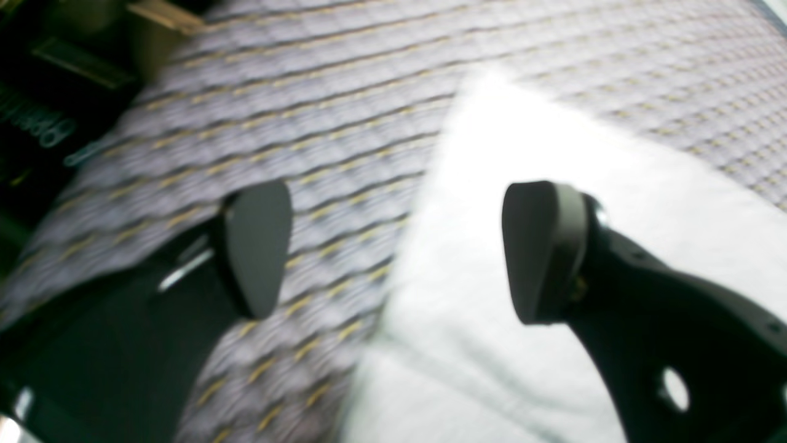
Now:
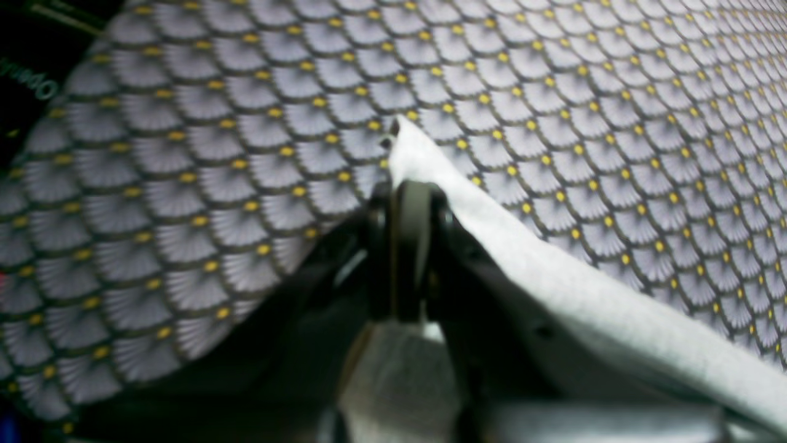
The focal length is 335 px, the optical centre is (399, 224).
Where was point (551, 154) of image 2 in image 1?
hidden
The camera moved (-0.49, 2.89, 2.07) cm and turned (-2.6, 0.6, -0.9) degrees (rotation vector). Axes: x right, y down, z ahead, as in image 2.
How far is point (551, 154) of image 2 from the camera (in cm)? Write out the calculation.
Match in image 1: hidden, so can't triangulate
Depth ≈ 23.8 cm
